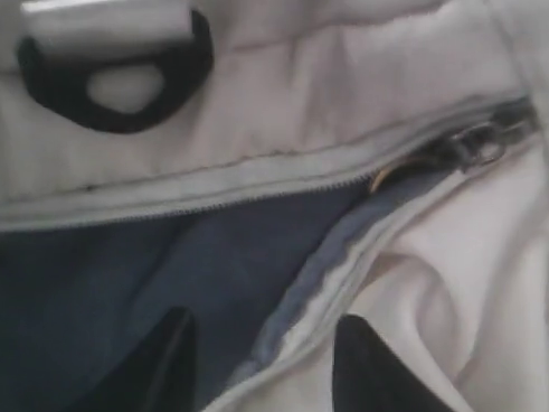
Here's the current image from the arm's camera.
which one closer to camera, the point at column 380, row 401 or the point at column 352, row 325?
the point at column 380, row 401
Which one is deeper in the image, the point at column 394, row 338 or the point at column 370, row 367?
the point at column 394, row 338
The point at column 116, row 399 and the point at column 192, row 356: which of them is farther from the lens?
the point at column 192, row 356
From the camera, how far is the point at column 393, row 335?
~16.2 cm
